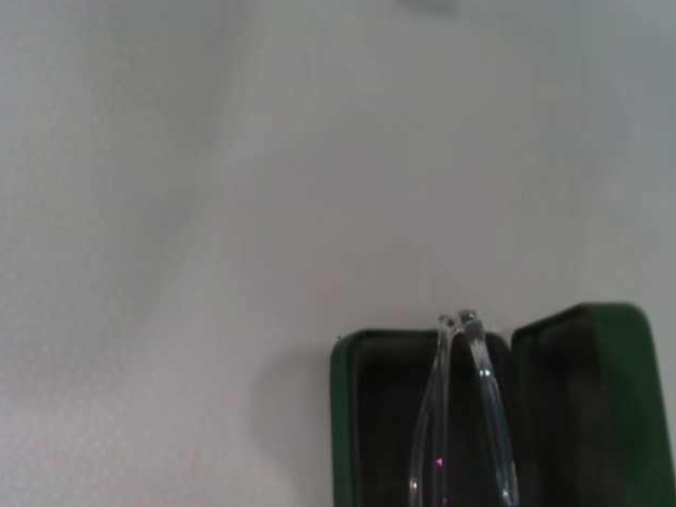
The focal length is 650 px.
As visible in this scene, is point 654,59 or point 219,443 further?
point 654,59

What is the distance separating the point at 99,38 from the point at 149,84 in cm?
2.2

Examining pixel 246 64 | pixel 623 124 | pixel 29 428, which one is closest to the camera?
pixel 29 428

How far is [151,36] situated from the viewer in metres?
0.234

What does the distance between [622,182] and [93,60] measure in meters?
0.237

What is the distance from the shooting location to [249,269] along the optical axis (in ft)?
0.730

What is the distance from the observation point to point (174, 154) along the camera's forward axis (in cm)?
22.4

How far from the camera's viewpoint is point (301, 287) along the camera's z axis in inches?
9.00

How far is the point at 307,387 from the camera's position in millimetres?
219

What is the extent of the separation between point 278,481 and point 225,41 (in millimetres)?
158

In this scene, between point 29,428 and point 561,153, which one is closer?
point 29,428

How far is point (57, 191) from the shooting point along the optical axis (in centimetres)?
20.5

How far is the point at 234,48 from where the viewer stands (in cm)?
24.7

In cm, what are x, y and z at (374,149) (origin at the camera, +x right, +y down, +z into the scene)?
(1.5, -4.2, 26.0)

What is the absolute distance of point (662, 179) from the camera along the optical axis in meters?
0.323

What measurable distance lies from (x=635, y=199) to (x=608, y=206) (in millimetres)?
19

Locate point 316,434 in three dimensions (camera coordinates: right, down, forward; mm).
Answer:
(-7, 59, 215)

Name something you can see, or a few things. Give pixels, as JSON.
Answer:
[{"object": "clear glasses", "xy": [440, 408]}]
